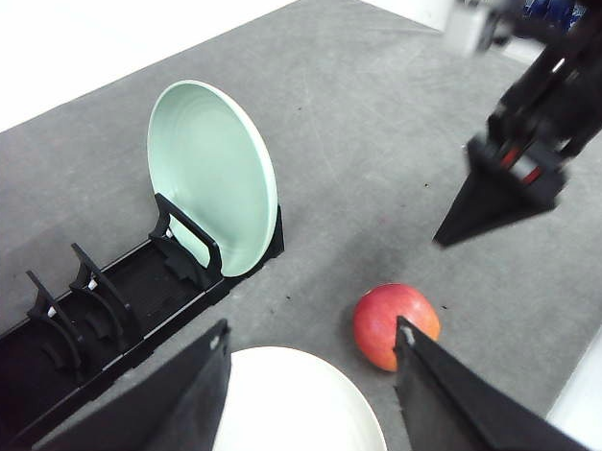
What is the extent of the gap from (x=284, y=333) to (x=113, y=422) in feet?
1.27

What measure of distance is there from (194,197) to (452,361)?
444 millimetres

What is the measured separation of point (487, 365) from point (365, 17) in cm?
75.0

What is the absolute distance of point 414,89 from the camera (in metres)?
0.73

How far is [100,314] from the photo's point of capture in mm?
453

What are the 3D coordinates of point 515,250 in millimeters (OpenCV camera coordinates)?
(254, 30, 513)

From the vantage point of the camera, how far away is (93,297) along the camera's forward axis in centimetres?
45.2

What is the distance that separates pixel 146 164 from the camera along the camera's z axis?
627 mm

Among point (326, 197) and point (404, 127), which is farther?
point (404, 127)

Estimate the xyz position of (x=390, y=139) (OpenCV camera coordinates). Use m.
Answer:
(0.134, -0.129, 0.651)

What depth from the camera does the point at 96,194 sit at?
1.941 feet

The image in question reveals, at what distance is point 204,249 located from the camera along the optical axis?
1.568 ft

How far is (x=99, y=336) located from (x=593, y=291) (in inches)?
20.73

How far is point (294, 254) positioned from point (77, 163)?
35.1 cm

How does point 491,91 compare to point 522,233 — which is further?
point 491,91

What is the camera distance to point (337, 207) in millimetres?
565

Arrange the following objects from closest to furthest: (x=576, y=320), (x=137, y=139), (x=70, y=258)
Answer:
(x=576, y=320) < (x=70, y=258) < (x=137, y=139)

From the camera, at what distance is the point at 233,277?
48.2 centimetres

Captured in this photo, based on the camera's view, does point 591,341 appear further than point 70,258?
No

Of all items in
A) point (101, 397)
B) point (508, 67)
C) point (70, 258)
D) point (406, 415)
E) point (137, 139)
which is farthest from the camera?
point (508, 67)

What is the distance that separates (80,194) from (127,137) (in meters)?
0.12

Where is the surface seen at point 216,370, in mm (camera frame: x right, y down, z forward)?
(-20, 35, 105)

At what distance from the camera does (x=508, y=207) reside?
0.31 metres
